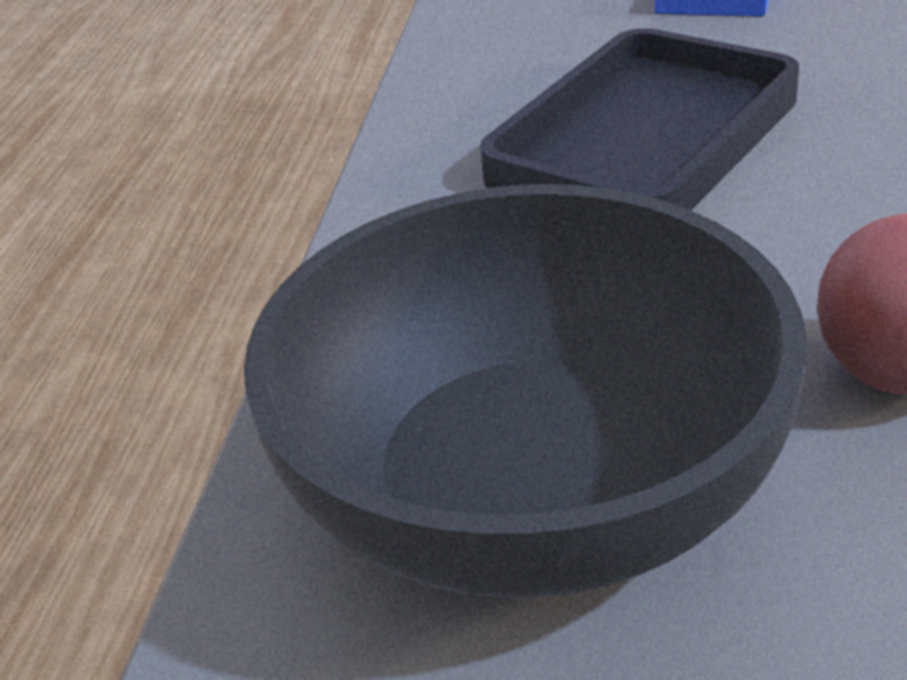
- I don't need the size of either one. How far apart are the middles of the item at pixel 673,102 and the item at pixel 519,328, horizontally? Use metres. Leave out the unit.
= 0.150
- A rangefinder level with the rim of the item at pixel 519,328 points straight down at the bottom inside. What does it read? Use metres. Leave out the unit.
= 0.034
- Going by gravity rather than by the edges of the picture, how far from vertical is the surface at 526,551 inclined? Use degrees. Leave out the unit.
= 2
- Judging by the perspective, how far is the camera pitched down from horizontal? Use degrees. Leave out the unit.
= 38
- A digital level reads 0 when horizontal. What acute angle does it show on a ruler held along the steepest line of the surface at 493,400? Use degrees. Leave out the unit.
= 0
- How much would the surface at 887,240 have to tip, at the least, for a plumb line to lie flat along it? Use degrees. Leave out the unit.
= 67
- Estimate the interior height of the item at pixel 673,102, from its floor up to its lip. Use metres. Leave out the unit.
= 0.008
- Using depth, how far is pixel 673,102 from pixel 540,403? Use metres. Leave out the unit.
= 0.149
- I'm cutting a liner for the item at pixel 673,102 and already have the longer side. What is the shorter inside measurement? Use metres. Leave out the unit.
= 0.056
